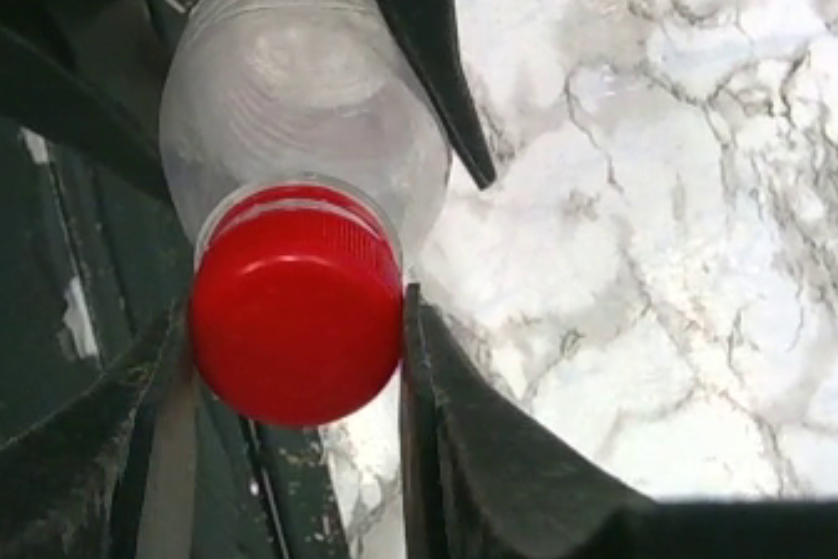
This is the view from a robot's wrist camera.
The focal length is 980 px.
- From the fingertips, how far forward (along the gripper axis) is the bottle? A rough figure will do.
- 3 cm.
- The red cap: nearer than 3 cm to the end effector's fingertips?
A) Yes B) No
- A)
